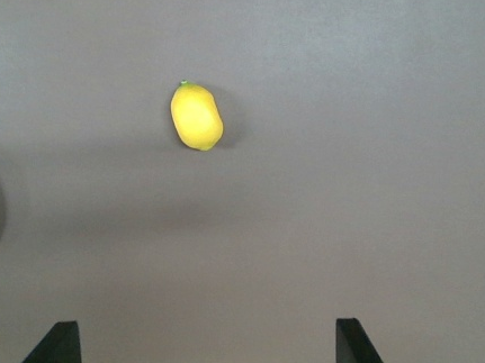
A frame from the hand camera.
on the wrist cam picture how far up or down is the lemon from where the fingers aim
No need to be exact. Up: 9 centimeters.
How far ahead along the tool axis is the lemon from the TCP? No need to be exact. 39 centimeters.
Is the gripper to the left of the lemon in the image? (yes/no) No.
